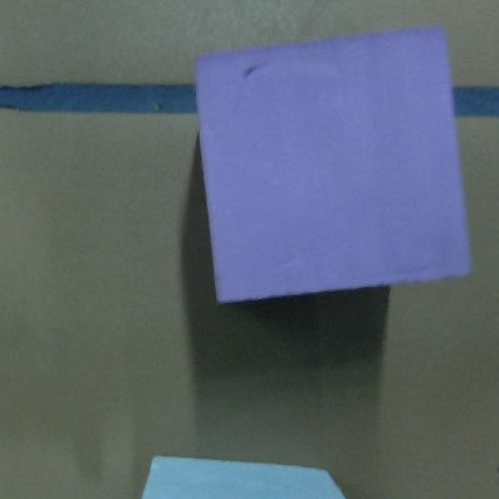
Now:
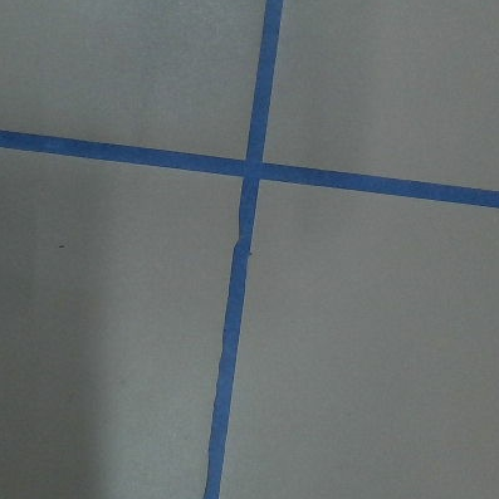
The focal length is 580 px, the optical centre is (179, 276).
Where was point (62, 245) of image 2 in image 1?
out of view
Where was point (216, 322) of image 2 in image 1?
out of view
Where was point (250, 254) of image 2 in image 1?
out of view
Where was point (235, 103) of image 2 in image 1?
out of view
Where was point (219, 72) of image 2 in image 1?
out of view
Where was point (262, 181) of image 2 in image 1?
out of view
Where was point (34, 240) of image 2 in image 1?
out of view
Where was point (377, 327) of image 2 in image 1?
out of view
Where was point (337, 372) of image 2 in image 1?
out of view
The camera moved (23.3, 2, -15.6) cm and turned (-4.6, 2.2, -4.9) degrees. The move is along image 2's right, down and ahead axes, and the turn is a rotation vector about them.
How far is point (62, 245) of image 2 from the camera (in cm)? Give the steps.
Match in image 1: out of view, so can't triangulate
Depth by eye ≈ 35.5 cm
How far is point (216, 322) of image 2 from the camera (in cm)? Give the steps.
Match in image 1: out of view, so can't triangulate
Depth by eye ≈ 36.1 cm
